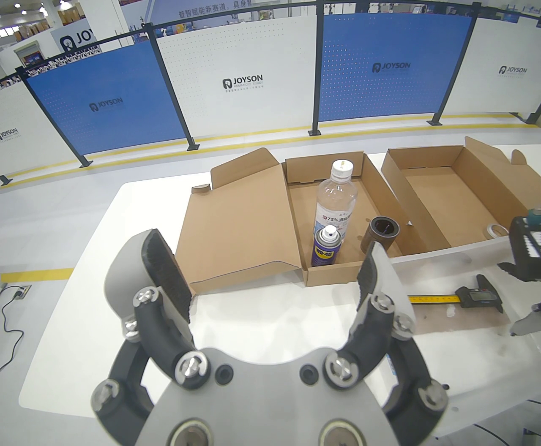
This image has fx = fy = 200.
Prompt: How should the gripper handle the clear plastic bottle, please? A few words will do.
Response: Grip gently, keep it upright

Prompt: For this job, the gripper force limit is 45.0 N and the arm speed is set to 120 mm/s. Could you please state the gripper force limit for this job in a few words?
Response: 45.0 N

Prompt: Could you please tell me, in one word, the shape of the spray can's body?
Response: Cylindrical

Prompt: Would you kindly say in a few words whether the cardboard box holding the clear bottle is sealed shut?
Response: No, it is open

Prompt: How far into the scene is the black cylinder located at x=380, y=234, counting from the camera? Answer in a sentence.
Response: That's 0.35 meters.

